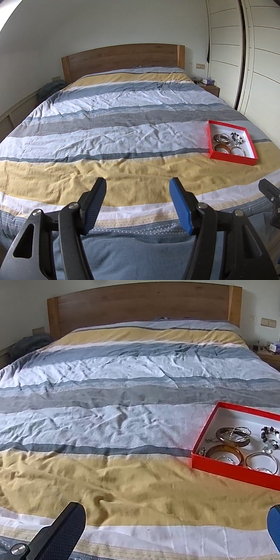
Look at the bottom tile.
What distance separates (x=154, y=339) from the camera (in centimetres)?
147.0

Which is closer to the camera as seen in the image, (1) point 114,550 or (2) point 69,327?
(1) point 114,550

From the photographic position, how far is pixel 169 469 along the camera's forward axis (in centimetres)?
38.6

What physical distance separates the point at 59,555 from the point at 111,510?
26.0 centimetres

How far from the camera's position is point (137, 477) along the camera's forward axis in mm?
373

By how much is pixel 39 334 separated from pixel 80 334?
765 mm

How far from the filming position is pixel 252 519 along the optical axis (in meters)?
0.267

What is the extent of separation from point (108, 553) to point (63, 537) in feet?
0.649

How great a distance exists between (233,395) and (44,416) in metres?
0.580

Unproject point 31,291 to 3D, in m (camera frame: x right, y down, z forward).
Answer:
(-1.226, -1.394, 1.780)

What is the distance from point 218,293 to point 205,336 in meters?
0.606

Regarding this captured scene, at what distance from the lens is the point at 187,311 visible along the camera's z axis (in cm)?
174.8

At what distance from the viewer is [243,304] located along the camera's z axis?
65.74 inches

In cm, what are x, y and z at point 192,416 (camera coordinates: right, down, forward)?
(13.2, -1.0, 52.9)

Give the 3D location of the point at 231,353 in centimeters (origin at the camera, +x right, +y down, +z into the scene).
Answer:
(52.5, -40.8, 114.7)

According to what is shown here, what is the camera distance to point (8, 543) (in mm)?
250

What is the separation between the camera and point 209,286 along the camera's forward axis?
1.604 meters

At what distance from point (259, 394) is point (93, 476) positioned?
587 millimetres

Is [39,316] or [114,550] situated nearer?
[114,550]

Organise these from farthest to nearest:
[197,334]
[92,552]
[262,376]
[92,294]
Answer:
[92,294] → [197,334] → [262,376] → [92,552]

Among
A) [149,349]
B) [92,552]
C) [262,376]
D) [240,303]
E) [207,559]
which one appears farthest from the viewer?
[240,303]

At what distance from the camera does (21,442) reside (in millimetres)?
502

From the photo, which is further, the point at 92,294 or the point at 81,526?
the point at 92,294
